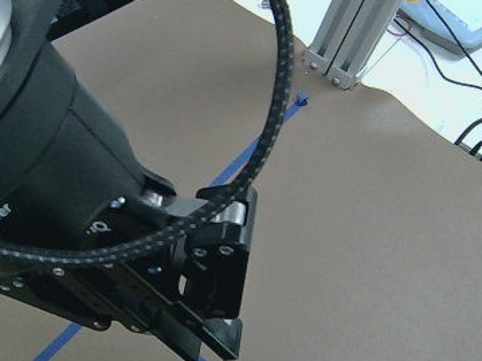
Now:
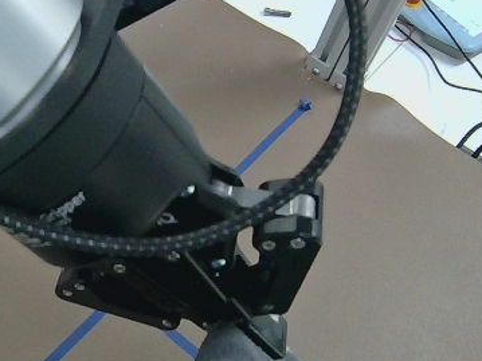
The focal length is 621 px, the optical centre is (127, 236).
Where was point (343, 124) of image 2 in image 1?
moved
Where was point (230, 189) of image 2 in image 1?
moved
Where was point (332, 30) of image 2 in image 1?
[331, 22]
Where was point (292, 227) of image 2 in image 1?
moved
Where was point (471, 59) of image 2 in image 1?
[471, 55]
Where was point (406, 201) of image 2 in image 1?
[402, 199]
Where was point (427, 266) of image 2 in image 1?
[423, 265]
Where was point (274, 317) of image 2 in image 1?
moved
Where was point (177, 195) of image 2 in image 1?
moved
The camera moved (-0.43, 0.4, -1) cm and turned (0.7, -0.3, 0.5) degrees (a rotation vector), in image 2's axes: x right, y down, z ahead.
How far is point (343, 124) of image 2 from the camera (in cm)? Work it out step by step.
Match in image 1: it moved, so can't triangulate
Depth ≈ 19.8 cm
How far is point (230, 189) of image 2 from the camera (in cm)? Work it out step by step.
Match in image 1: it moved, so can't triangulate
Depth ≈ 22.0 cm
